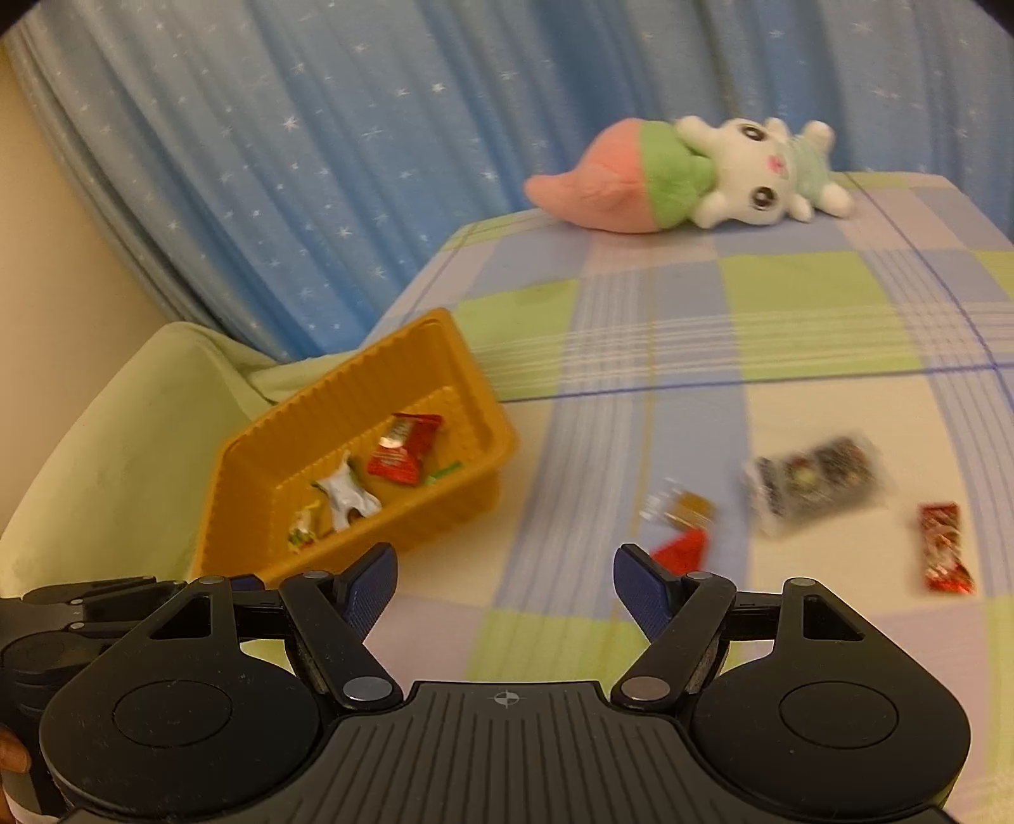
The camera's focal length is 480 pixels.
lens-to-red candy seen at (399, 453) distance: 361mm
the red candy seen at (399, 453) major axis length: 57mm
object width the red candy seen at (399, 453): 36mm
